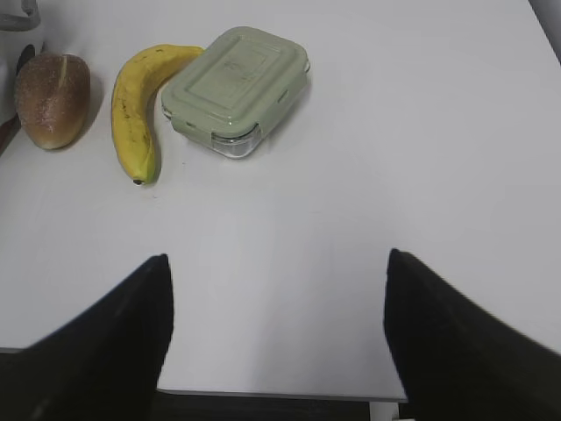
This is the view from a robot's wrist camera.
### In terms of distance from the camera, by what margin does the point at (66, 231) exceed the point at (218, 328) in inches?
2.1 in

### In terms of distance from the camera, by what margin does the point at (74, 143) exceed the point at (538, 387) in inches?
15.2 in

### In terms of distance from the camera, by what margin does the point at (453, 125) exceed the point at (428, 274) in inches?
13.4 in

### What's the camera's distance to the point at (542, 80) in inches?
18.7 in

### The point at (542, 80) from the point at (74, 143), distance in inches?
19.9 in

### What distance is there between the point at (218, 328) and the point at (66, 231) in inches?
6.7 in

